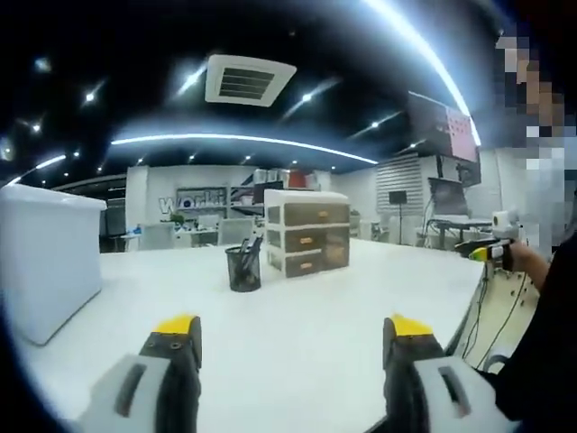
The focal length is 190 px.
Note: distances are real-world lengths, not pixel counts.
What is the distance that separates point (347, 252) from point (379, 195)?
5382 millimetres

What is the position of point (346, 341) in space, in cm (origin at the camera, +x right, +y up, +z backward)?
(7.8, -16.0, -22.9)

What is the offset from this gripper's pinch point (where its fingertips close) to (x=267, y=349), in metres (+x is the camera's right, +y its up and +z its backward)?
(-0.031, -0.114, -0.096)

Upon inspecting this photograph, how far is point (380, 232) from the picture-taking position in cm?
452.0

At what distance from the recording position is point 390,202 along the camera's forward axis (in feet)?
16.186

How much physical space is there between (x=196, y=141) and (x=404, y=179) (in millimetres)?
5484

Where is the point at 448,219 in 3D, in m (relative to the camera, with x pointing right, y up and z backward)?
(0.820, 0.048, -0.747)

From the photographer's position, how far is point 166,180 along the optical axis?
4.314m

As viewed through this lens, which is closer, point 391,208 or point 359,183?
point 391,208

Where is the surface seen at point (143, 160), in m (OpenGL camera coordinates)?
(-3.972, 1.838, -3.694)

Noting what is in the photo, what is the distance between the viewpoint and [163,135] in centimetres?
267.6

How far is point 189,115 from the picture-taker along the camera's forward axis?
100.69 inches

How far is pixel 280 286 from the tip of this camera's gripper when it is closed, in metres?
0.356

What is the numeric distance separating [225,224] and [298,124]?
2518 millimetres

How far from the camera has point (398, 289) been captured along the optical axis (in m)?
0.386

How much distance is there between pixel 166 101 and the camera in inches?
76.75

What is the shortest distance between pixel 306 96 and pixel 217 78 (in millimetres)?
1372

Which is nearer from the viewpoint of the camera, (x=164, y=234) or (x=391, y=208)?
(x=164, y=234)

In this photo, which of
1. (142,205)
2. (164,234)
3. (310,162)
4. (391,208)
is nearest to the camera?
(164,234)

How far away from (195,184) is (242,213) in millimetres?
1612

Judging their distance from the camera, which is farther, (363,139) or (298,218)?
(363,139)

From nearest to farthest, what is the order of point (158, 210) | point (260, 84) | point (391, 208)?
point (260, 84), point (158, 210), point (391, 208)

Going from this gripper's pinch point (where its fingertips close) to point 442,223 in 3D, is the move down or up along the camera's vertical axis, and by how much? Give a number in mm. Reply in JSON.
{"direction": "up", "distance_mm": 79}

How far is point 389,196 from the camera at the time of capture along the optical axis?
194.50 inches

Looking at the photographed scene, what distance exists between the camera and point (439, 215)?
0.791 metres

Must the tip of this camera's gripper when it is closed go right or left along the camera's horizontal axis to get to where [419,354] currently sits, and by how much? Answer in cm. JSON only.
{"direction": "right", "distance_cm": 6.2}

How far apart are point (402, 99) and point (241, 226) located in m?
3.238
